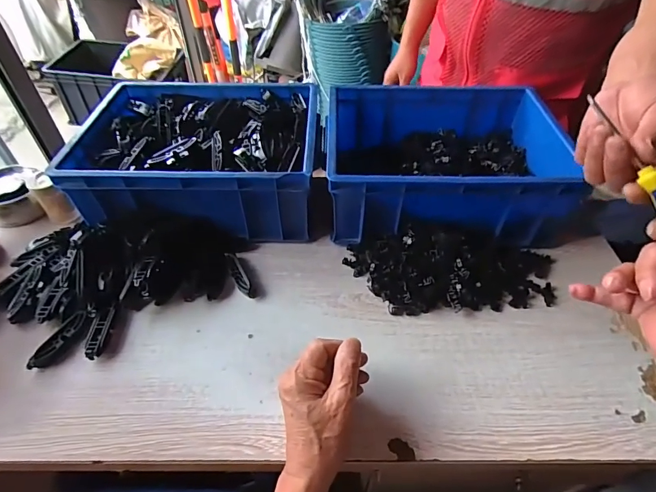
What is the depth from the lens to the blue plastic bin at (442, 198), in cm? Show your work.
Edge pixels: (326, 167), (582, 170)
True size parallel to the image plane ~ 40.3 cm
Size in the image = sqrt((582 - 326)**2 + (170 - 167)**2) = 256 px
Focal length ~ 400 px
Depth = focal length * true size / size in the image = 400 * 40.3 / 256 = 63.0 cm
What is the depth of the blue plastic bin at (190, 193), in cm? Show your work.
Edge pixels: (47, 166), (313, 169)
True size parallel to the image plane ~ 41.8 cm
Size in the image = sqrt((313 - 47)**2 + (169 - 166)**2) = 266 px
Depth = focal length * true size / size in the image = 400 * 41.8 / 266 = 62.9 cm
